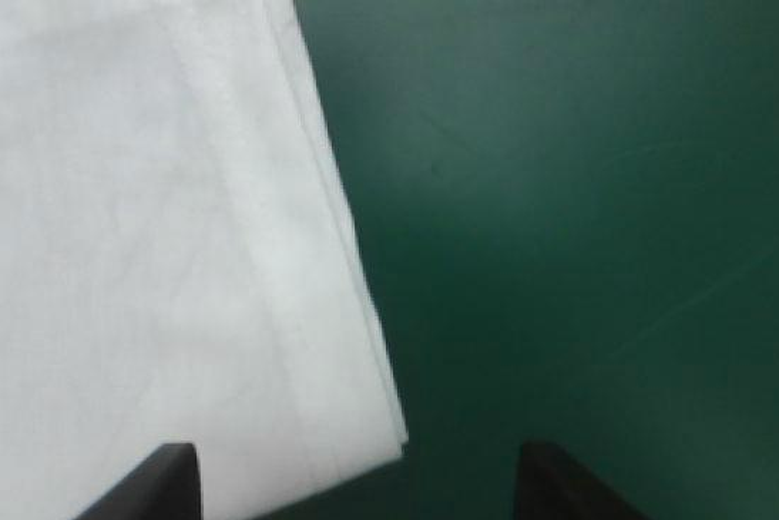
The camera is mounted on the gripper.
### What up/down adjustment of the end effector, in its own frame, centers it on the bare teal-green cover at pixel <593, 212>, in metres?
Up by 0.033 m.

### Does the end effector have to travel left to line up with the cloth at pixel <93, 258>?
Yes.

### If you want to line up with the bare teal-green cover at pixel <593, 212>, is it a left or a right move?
Right.

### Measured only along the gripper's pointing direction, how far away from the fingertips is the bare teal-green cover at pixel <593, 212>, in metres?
0.064 m.

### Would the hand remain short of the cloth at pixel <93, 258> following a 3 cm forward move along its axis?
Yes.

